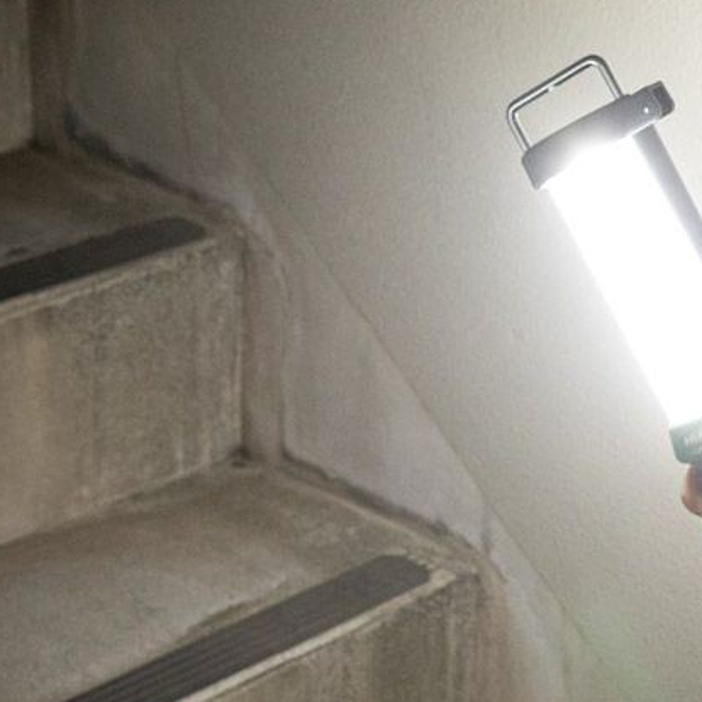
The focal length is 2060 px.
Q: If you measured the light's black top cap with a tape, what would you get along its longest side?
A: 3.0 inches
Q: Let me know the depth of the light's black top cap.
A: 38.0 inches
